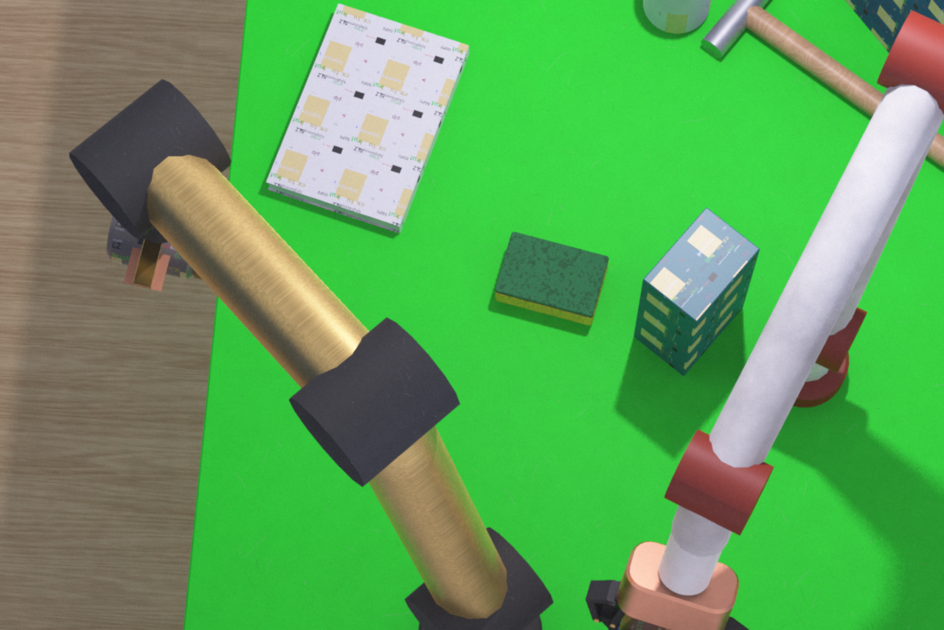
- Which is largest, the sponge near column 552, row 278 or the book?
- The book.
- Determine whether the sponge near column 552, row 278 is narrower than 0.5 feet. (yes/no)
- Yes.
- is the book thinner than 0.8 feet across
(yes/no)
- Yes.
